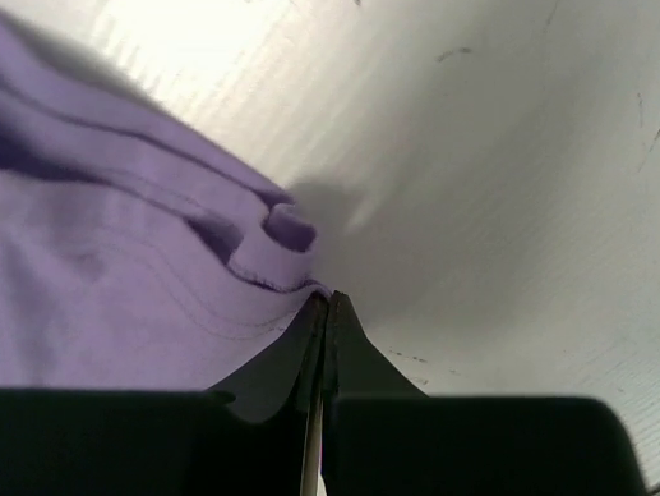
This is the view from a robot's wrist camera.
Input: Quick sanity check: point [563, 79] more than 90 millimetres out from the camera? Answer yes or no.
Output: Yes.
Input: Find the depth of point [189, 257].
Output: It's 159 millimetres away.
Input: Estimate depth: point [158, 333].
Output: 175 millimetres.
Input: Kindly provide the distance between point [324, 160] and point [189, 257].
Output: It's about 53 millimetres.
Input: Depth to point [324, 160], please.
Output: Around 147 millimetres.
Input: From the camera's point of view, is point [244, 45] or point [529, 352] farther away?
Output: Point [529, 352] is the farther one.
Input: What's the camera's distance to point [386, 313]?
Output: Somewhere near 173 millimetres.
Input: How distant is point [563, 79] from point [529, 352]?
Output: Straight line: 96 millimetres.
